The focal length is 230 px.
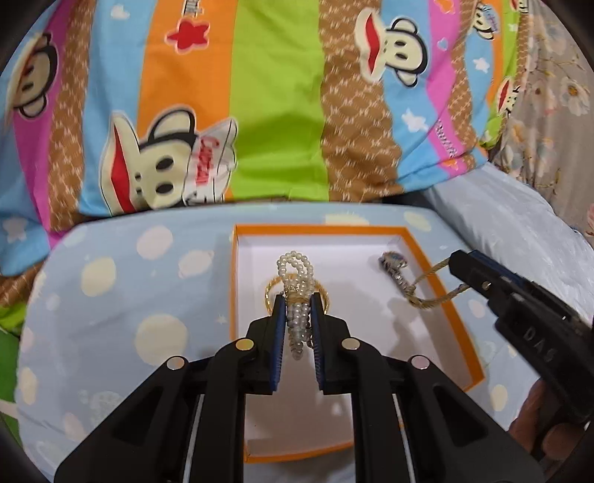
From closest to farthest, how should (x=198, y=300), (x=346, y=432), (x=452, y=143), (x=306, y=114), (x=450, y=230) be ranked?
1. (x=346, y=432)
2. (x=198, y=300)
3. (x=306, y=114)
4. (x=450, y=230)
5. (x=452, y=143)

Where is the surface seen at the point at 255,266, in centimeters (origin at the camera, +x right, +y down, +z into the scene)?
(-4.2, 2.5, 22.6)

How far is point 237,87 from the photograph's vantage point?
26.3 cm

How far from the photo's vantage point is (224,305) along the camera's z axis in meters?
0.190

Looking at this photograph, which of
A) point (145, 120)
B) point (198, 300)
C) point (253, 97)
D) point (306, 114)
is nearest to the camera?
point (198, 300)

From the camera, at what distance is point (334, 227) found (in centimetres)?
24.9

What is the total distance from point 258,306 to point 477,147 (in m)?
0.845

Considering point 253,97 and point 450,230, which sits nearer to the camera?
point 253,97

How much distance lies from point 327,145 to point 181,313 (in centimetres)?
30.8

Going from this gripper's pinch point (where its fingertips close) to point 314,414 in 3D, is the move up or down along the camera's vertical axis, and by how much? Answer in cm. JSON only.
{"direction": "down", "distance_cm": 9.4}

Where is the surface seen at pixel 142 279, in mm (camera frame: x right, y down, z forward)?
(-157, 38, 190)

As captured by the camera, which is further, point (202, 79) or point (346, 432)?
point (202, 79)

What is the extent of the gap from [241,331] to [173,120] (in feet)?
0.902

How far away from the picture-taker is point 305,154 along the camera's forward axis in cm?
32.6

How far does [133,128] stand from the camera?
0.706ft

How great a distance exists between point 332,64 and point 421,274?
0.347 meters

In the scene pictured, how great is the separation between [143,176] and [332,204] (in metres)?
0.275

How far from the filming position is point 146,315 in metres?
0.165

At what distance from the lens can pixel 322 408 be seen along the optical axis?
13.8 cm

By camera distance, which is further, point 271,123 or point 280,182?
point 280,182

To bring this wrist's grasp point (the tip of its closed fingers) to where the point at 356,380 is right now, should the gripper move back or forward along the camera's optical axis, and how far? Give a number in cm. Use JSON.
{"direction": "back", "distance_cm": 7.3}

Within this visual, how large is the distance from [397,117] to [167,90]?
0.394 meters

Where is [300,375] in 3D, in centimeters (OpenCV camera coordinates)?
(0.3, 10.4, 15.5)

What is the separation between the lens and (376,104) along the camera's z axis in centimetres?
34.4

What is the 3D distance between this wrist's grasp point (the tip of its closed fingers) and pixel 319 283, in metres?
0.094

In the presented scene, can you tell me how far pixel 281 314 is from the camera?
0.322ft

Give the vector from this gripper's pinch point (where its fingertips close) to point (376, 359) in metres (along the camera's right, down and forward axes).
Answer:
(0.026, 0.004, -0.066)
